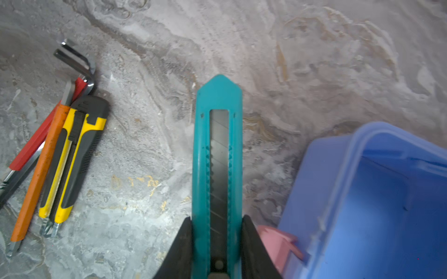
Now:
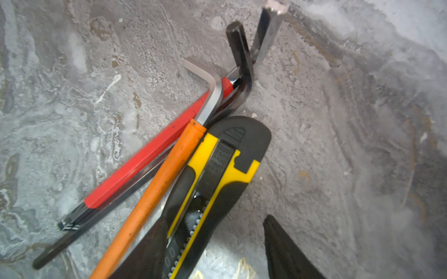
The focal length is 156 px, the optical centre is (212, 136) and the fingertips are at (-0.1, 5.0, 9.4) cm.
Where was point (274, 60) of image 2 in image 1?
[110, 61]
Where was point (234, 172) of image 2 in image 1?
[87, 125]
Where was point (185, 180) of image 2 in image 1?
[62, 136]
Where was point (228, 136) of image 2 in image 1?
[81, 107]
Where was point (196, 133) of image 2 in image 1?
[62, 110]
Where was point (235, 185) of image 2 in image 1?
[90, 132]
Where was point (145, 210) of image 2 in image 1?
[44, 159]
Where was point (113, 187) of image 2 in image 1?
[25, 155]
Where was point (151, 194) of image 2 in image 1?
[45, 149]
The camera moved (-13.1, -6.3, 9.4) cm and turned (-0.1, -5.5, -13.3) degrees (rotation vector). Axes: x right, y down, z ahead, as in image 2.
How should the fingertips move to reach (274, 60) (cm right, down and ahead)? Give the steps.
Same point in image 1: (110, 61)
Lens distortion: small
Corrected for the turn = (110, 61) rotated by (0.1, 5.5, 13.3) degrees = (149, 46)
Disparity in x = 149 − 274 = -125 px
Pixels from centre = 149 − 212 = -63 px
Depth = (focal length × move right − pixels from centre × move ahead) / disparity = (156 × (-13.1) − (-63) × 9.4) / (-125) = (-2043.6 − (-592.2)) / (-125) = -1451.4 / (-125) = 11.6 cm
Right of the camera ≈ 4.6 cm
Down from the camera ≈ -5.4 cm
Offset = (right, down, depth) − fingertips = (4.6, -5.4, 11.6) − (-0.1, 5.0, 9.4) = (4.7, -10.4, 2.2) cm
Between the fingers? no
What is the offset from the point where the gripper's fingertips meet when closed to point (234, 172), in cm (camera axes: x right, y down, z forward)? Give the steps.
Same point in image 1: (87, 125)
Lens distortion: small
Corrected for the turn = (87, 125) rotated by (0.1, 5.5, 13.3) degrees = (115, 101)
Disparity in x = 115 − 234 = -119 px
Pixels from centre = 115 − 212 = -97 px
Depth = (focal length × move right − pixels from centre × move ahead) / disparity = (156 × (-13.1) − (-97) × 9.4) / (-119) = (-2043.6 − (-911.8)) / (-119) = -1131.8 / (-119) = 9.5 cm
Right of the camera ≈ 1.3 cm
Down from the camera ≈ 2.0 cm
Offset = (right, down, depth) − fingertips = (1.3, 2.0, 9.5) − (-0.1, 5.0, 9.4) = (1.4, -3.0, 0.1) cm
Between the fingers? no
